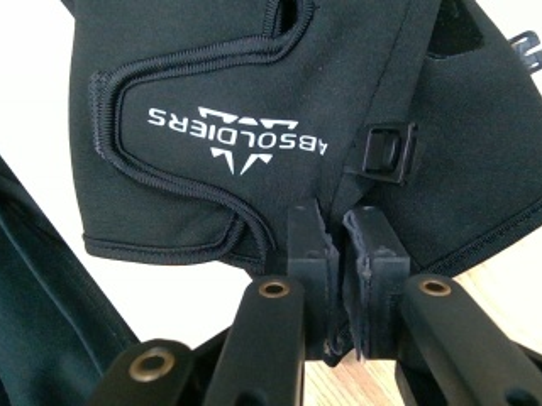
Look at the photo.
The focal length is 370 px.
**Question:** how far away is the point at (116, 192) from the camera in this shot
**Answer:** 9.1 cm.

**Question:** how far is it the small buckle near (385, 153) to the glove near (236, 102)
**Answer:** It comes to 3.5 cm.

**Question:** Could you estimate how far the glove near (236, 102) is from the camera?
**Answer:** It's 8.3 cm away.

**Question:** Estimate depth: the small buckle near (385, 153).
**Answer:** Around 7.8 cm.

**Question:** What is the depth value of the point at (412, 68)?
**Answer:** Depth: 7.7 cm.

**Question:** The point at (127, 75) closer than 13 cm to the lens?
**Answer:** Yes.

